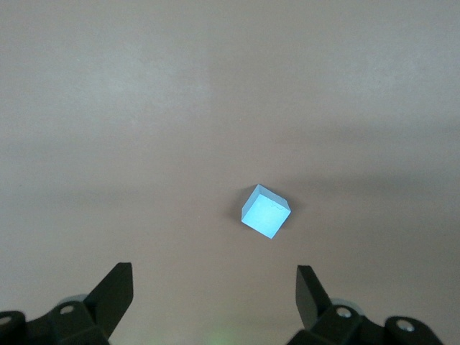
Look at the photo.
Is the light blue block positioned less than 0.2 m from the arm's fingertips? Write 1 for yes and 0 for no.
0
